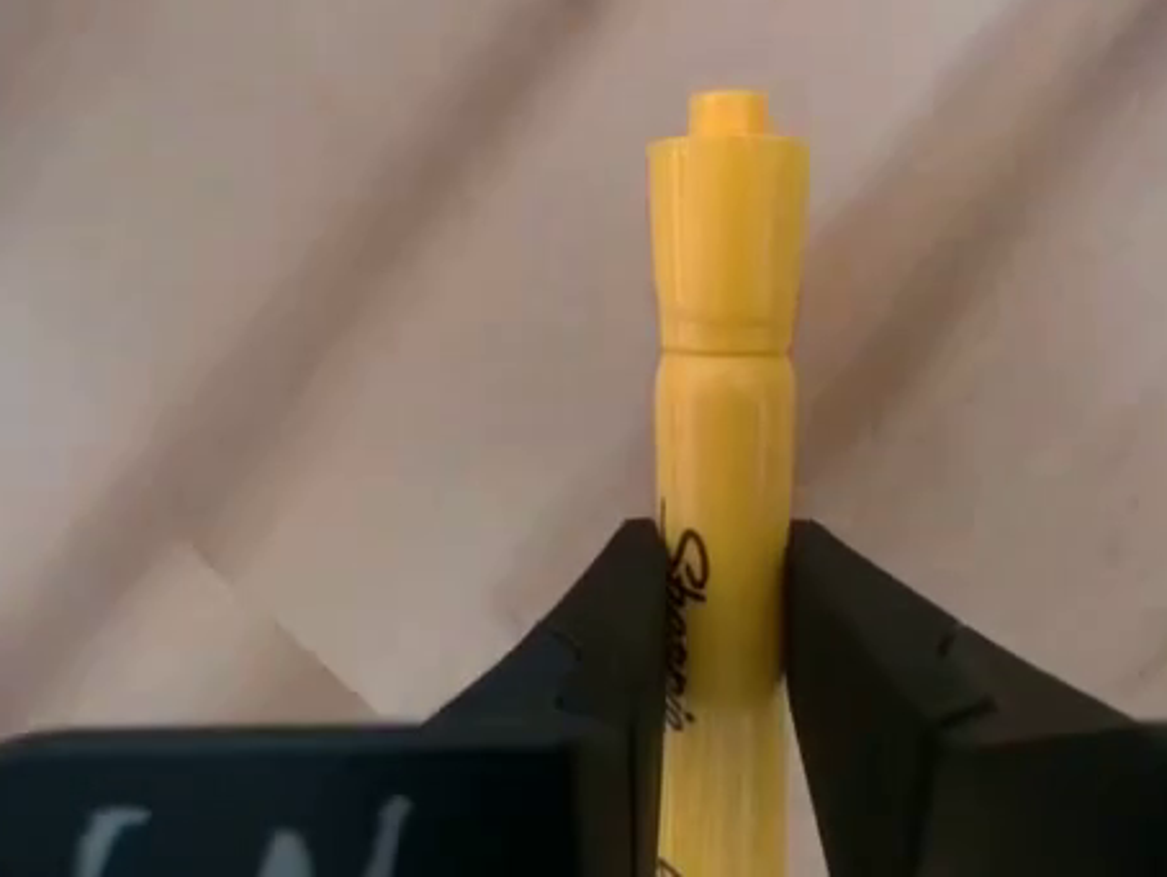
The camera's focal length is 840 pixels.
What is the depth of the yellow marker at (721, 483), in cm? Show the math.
Actual span ≈ 1.5 cm
Endpoints: (656, 483), (792, 483)
Span in the image = 792 − 656 = 136 px
Distance from the camera = focal length × actual span ÷ span in the image = 840 × 1.5 ÷ 136 = 9.3 cm
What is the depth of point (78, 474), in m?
0.137
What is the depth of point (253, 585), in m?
0.137
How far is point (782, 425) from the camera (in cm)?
8.9
